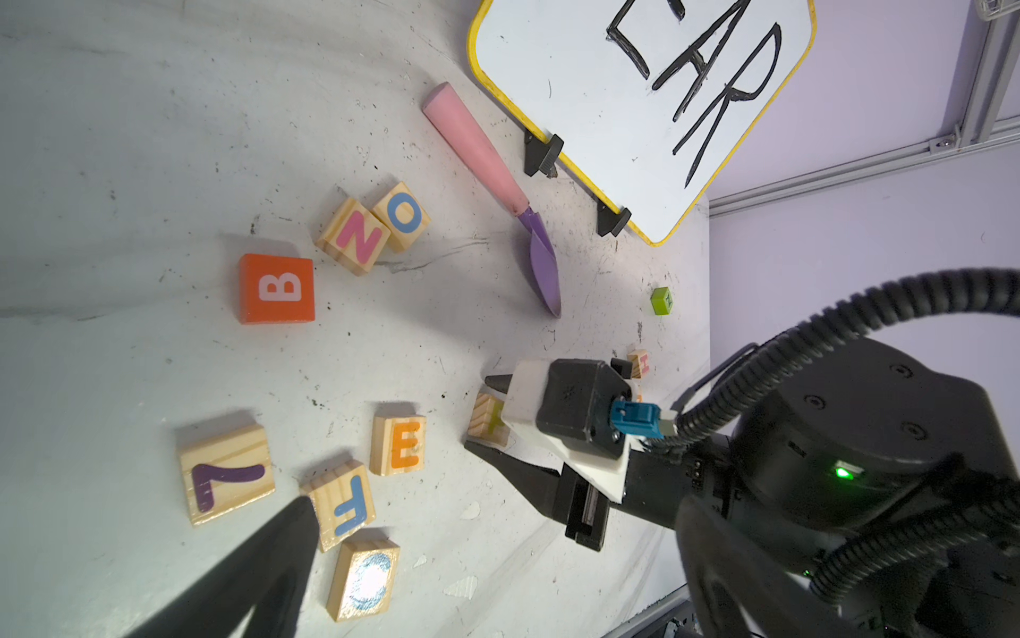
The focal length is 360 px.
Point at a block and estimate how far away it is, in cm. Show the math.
Location: (224, 466)
Endpoints: (215, 437), (238, 507)
Span in the image = sqrt((238 - 215)^2 + (507 - 437)^2) = 74 px
Real span: about 3.0 cm
Distance = focal length * real span / span in the image = 360 * 3.0 / 74 = 14.6 cm
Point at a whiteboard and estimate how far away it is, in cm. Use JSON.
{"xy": [593, 69], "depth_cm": 31.4}
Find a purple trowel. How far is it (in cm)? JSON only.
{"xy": [444, 109], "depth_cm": 24.8}
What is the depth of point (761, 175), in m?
0.755
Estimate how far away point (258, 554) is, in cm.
7.3
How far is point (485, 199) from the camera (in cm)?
29.9
